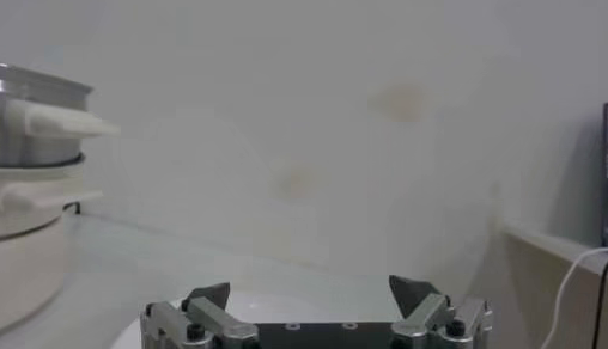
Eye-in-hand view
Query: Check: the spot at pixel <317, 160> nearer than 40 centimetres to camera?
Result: No.
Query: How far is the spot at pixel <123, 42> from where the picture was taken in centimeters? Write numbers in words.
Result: Sixty-six centimetres.
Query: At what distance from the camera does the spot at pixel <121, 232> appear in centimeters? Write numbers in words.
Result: Sixty-four centimetres.
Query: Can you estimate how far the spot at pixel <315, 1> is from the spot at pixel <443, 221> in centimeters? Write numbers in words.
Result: Forty-four centimetres.
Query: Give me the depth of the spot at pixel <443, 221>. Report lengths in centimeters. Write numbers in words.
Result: Seventy-one centimetres.
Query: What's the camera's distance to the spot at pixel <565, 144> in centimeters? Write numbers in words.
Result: Seventy-one centimetres.
